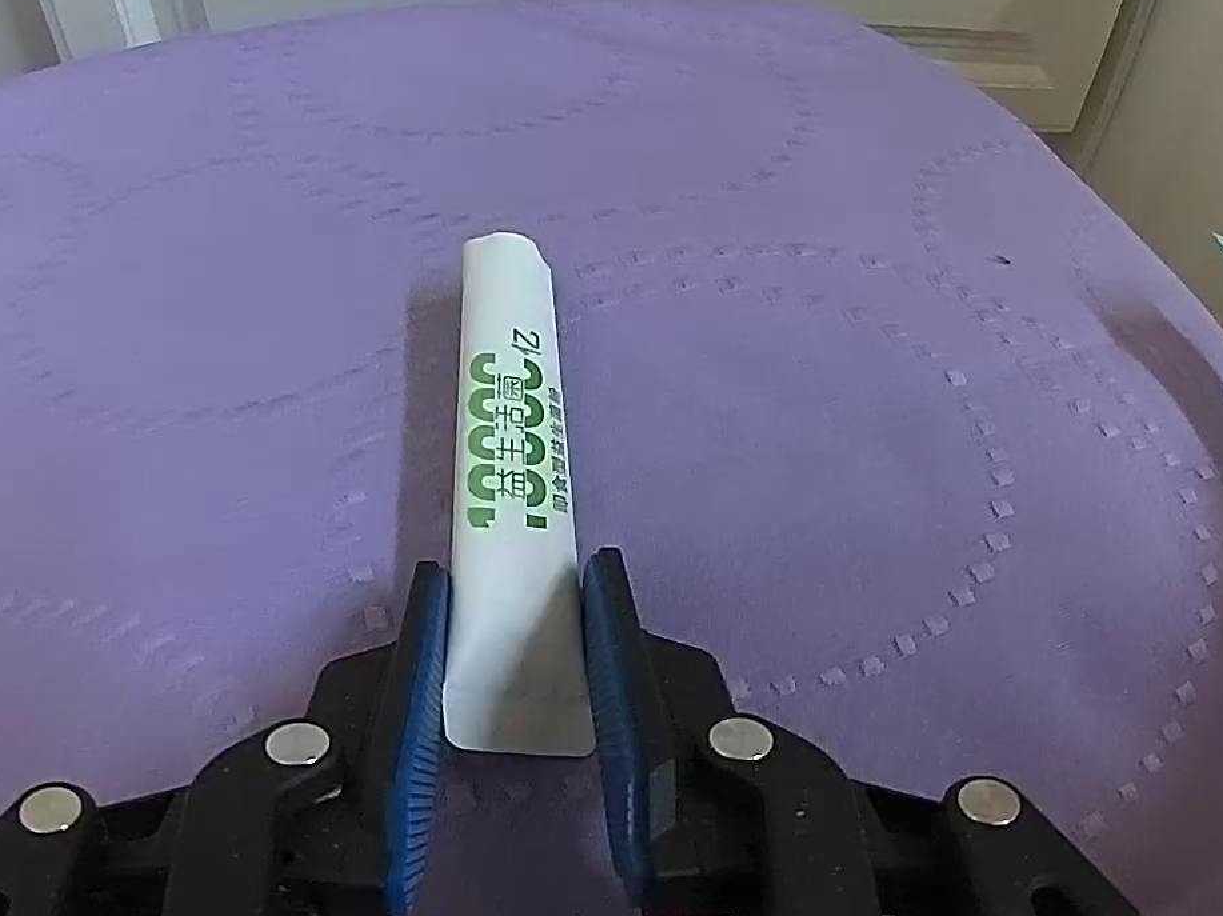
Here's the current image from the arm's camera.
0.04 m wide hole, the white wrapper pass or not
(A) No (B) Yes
(B) Yes
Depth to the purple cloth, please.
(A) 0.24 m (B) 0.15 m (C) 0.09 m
(B) 0.15 m
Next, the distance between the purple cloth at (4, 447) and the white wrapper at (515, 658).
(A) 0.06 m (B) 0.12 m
(B) 0.12 m
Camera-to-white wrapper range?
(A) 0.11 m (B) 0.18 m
(A) 0.11 m
